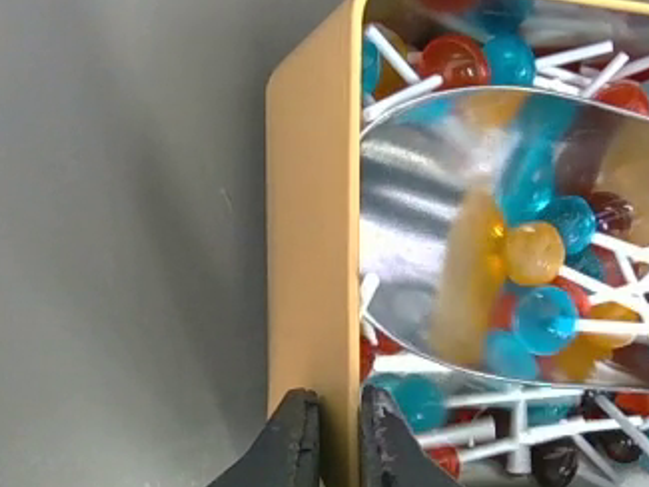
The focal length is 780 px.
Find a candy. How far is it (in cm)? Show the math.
Position in the image: (534, 246)
Opposite edges: (535, 222), (535, 284)
Size in pixels = 284 - 222 = 62 px
True size: about 1.4 cm
Depth = focal length * true size / size in pixels = 780 * 1.4 / 62 = 17.6 cm
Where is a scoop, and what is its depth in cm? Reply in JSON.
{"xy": [436, 152], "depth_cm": 16.8}
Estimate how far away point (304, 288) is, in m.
0.16
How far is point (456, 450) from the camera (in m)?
0.19
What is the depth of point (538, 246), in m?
0.17
